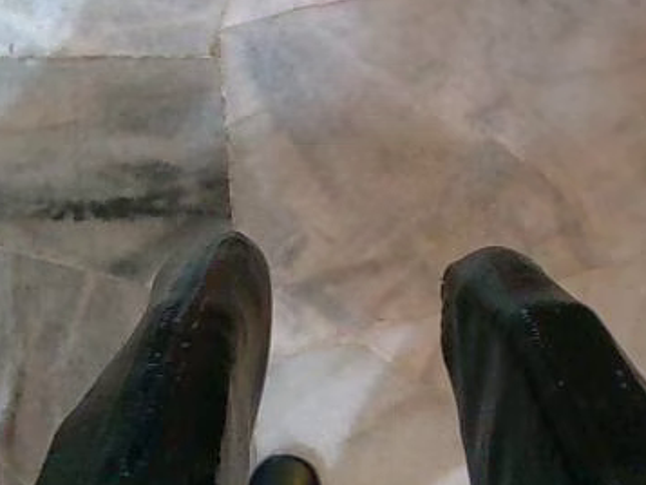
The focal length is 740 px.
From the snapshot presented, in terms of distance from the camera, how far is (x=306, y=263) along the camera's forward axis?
65.7cm

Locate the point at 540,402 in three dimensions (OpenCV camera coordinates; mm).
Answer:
(19, 14, 65)

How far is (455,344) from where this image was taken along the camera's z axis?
9.7cm

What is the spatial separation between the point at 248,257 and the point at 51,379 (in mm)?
606

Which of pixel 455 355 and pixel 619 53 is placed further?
pixel 619 53

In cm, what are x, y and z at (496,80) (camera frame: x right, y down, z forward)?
(16.1, -15.0, 68.8)

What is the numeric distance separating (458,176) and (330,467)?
284 millimetres

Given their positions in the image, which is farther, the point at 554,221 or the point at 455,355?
the point at 554,221

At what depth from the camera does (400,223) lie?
66.5 centimetres

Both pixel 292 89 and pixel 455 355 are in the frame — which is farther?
pixel 292 89

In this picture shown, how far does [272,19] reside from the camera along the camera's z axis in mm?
693

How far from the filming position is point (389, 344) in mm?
648

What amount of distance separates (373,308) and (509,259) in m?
0.56

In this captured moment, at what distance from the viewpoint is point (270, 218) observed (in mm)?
663

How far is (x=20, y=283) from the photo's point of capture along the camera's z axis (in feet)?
2.14

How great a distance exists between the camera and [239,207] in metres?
0.66

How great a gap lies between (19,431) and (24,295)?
0.12 m

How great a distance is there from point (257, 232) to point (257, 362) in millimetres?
582

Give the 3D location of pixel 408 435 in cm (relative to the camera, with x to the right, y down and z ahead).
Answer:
(7.4, 16.8, 63.8)

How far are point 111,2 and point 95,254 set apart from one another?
0.24 metres

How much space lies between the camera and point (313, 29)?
0.69 meters
